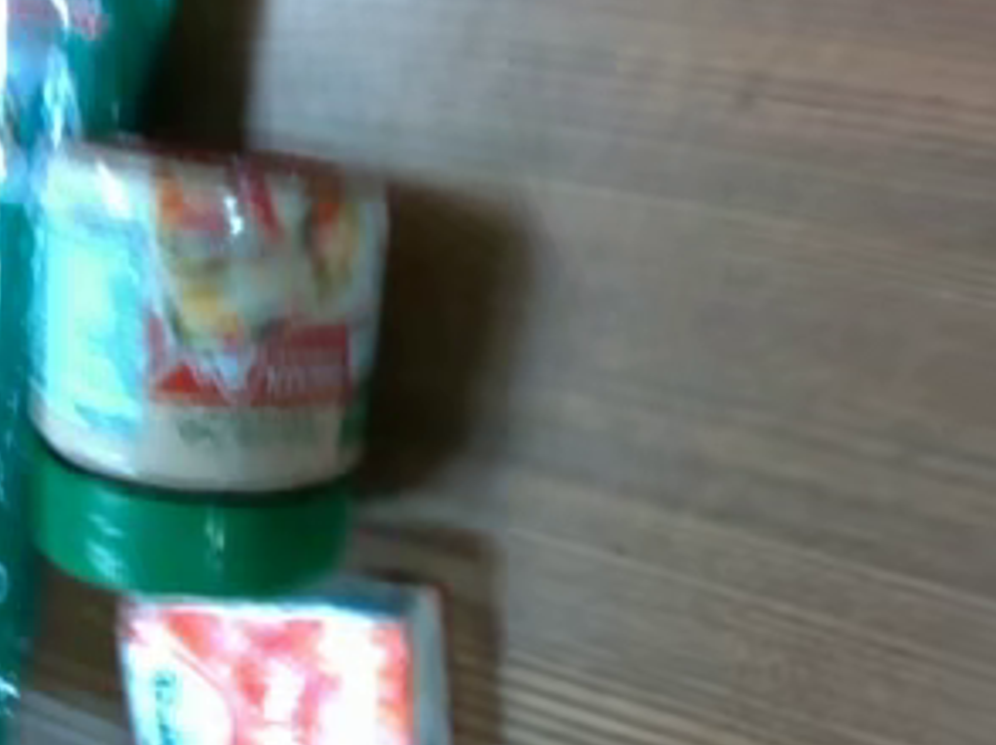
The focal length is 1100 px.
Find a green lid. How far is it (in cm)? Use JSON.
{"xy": [143, 540], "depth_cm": 21.2}
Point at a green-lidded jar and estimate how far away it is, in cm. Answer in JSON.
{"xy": [211, 252], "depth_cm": 19.5}
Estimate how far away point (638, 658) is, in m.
0.249
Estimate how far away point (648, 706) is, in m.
0.251
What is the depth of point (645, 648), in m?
0.247
